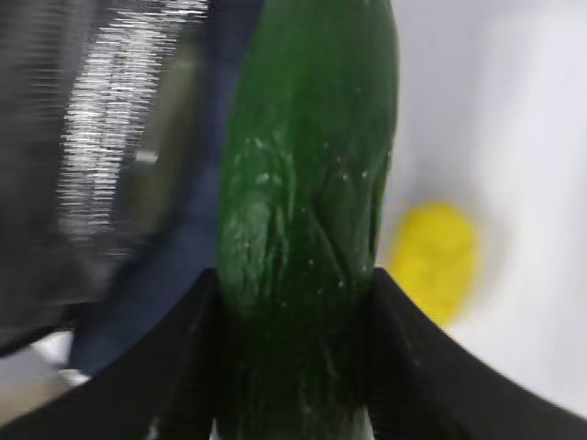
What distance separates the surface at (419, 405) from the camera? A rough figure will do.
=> Looks like 7 centimetres.
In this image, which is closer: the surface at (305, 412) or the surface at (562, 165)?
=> The surface at (305, 412) sits closer.
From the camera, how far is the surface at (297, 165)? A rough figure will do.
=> Estimated at 9 centimetres.
